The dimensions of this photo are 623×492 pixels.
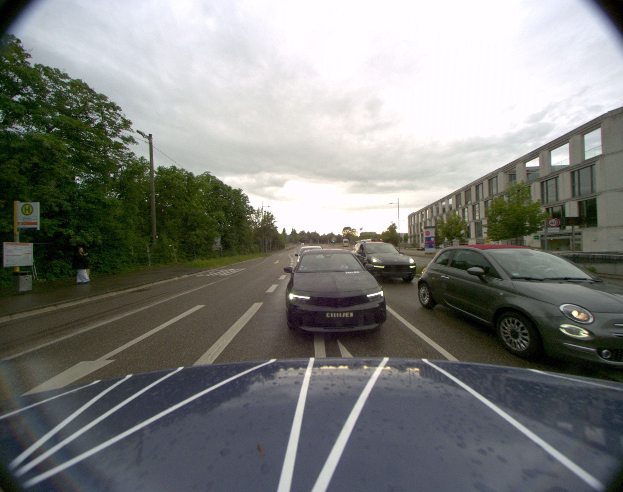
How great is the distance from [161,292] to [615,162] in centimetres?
4254

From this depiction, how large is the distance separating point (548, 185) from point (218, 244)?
1883 inches

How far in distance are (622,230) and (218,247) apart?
4725 cm

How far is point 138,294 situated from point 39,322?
139 inches

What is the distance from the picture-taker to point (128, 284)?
10447mm

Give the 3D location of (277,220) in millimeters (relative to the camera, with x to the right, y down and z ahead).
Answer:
(-10621, -8453, 66186)

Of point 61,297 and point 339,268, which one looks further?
point 61,297

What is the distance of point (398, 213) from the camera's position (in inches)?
1593

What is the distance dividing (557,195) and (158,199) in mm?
49383

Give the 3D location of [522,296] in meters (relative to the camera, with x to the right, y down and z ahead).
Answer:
(2.83, 0.65, 2.94)

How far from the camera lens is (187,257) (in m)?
23.3

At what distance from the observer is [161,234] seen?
21118mm

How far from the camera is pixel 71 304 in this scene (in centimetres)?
711

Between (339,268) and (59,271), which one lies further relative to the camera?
(59,271)

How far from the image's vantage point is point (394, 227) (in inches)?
1866

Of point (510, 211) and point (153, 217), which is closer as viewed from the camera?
point (510, 211)

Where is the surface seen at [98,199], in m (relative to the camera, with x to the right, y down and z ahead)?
(-12.09, -2.77, 12.33)

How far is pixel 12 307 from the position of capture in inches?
262

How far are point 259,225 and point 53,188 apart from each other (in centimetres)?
5438

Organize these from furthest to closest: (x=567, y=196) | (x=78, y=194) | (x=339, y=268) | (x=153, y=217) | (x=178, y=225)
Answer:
(x=567, y=196) → (x=178, y=225) → (x=153, y=217) → (x=78, y=194) → (x=339, y=268)

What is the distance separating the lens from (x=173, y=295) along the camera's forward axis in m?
8.54

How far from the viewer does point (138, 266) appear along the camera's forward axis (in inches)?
651

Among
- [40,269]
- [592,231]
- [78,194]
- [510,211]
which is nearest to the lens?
[40,269]
